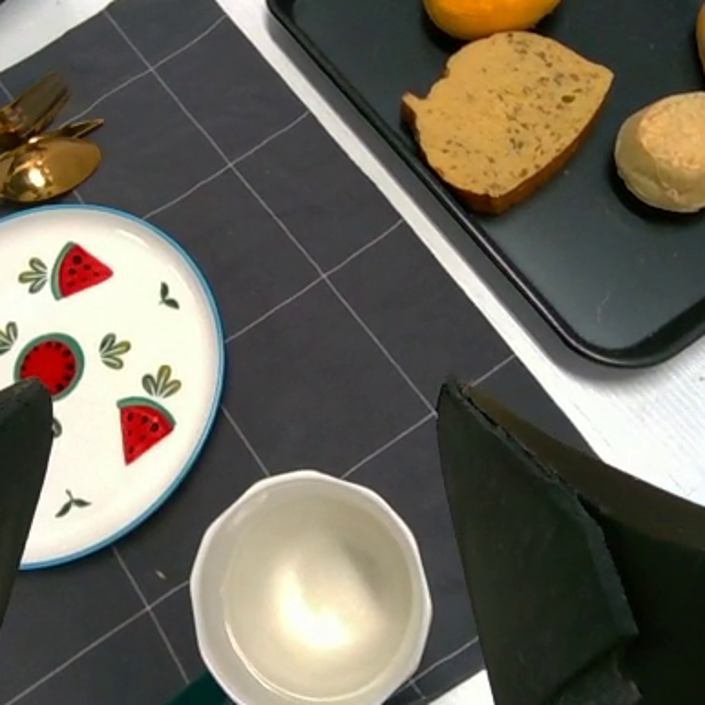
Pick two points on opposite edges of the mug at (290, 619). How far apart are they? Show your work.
True size ≈ 8.1 cm
Opposite edges: (189, 594), (421, 653)
Size in pixels = √((421 - 189)² + (653 - 594)²) = 239 px
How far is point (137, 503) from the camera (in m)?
0.366
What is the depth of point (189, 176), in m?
0.444
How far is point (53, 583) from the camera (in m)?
0.366
